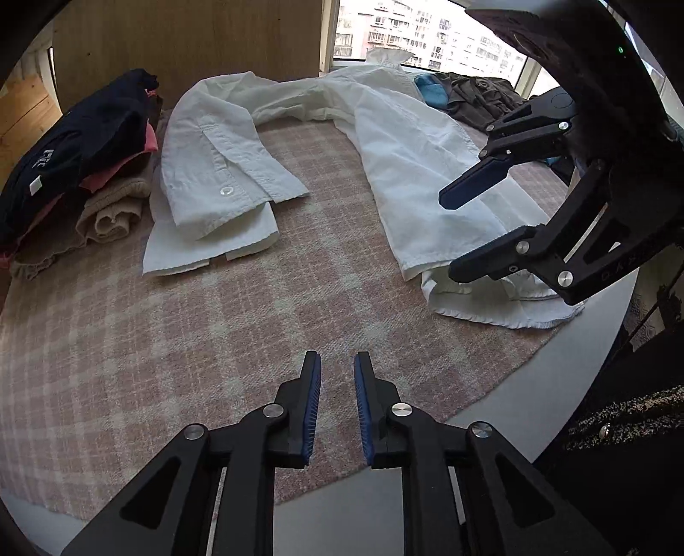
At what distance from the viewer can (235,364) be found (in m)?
0.14

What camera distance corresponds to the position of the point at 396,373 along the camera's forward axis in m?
0.15

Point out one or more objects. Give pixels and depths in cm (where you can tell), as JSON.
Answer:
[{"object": "blue garment", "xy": [429, 87], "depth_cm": 39.5}, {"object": "checked pink cloth", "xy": [213, 325], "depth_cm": 15.3}, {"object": "round worktop", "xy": [568, 354]}]

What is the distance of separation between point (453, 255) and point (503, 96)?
0.57m

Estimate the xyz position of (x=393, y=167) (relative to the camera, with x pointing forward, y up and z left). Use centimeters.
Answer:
(21.4, 11.1, -4.9)

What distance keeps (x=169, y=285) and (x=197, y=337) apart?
0.05 meters

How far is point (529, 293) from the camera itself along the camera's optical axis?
18.4 centimetres

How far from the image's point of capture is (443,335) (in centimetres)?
16.5

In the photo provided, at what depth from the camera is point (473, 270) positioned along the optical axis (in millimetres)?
141

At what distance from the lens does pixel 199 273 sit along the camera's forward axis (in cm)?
17.0

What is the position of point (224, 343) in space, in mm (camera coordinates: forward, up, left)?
(148, -32, 70)

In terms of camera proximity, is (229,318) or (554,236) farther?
(229,318)

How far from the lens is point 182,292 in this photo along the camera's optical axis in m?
0.16

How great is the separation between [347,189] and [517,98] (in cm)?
60.1

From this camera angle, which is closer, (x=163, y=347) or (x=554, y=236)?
(x=554, y=236)

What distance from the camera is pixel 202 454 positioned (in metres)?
0.06

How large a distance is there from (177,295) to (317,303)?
0.10m
